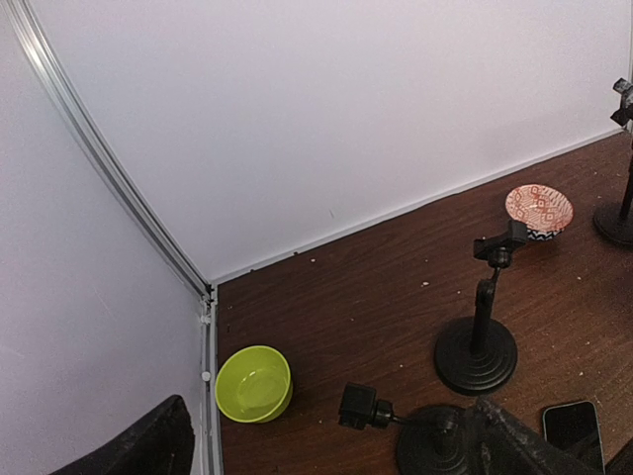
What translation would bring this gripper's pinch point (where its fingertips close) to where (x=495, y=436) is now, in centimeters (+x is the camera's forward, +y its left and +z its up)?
(-2.0, -4.5, 0.1)

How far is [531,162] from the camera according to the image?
62.7cm

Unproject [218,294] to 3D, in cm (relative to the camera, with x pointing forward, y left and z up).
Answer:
(62.7, 21.0, -9.2)

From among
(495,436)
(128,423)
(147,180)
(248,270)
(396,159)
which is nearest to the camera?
(495,436)

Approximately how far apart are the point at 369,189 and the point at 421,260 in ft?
0.578

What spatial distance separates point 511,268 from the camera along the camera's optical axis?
0.467m

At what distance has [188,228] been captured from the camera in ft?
1.960

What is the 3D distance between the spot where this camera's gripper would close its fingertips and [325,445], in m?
0.339

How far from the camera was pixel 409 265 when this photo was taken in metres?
0.537

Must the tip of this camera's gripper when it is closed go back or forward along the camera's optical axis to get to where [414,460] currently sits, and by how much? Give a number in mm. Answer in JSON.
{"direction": "forward", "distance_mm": 218}

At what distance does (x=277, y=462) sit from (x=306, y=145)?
1.595ft

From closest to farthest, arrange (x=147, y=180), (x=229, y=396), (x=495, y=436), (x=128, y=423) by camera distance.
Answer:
1. (x=495, y=436)
2. (x=128, y=423)
3. (x=229, y=396)
4. (x=147, y=180)

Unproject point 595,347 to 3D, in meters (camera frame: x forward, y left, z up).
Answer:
(0.330, -0.362, -0.134)

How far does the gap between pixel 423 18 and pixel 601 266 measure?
0.493m

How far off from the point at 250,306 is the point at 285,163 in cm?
25.9

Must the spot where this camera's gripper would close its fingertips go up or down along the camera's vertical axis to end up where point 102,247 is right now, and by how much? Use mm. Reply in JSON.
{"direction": "up", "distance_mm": 52}

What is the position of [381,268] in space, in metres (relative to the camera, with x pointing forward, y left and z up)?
(0.551, -0.094, -0.035)

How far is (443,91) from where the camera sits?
1.725 feet

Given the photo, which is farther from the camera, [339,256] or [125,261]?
[339,256]

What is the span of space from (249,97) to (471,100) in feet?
1.313

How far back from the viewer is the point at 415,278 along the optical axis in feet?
1.693

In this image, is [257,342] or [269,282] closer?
[257,342]

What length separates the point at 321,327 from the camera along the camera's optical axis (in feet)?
1.654

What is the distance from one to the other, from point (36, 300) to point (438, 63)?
0.672m

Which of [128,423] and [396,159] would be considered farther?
[396,159]

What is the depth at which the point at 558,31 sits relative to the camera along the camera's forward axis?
464 millimetres

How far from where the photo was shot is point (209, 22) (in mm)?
391
